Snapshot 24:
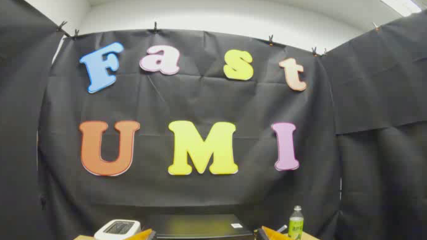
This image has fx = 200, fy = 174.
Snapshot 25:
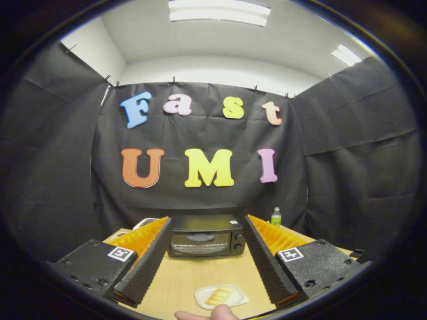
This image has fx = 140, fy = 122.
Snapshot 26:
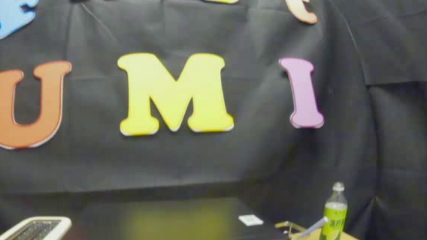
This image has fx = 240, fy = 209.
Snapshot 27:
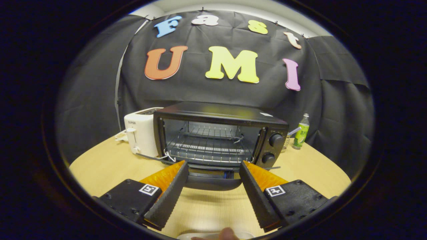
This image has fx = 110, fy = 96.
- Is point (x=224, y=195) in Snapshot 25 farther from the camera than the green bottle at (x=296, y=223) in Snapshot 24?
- Yes.
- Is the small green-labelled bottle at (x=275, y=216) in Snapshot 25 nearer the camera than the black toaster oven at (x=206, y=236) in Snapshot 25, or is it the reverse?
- The black toaster oven.
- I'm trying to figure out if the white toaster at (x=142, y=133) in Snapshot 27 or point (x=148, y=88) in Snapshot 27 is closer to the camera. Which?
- The white toaster at (x=142, y=133) in Snapshot 27.
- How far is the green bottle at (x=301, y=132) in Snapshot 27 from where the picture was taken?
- 399 mm.
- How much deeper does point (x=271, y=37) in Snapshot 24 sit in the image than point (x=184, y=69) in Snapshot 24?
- 253 mm.
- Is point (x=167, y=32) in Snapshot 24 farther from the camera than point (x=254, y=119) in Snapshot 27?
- Yes.
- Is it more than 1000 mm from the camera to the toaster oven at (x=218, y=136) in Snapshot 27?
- No.
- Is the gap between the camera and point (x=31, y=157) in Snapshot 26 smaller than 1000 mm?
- Yes.
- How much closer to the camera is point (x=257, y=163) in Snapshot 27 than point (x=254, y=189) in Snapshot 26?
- 485 mm.
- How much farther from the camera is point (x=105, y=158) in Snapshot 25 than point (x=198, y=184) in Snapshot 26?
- 116 mm.
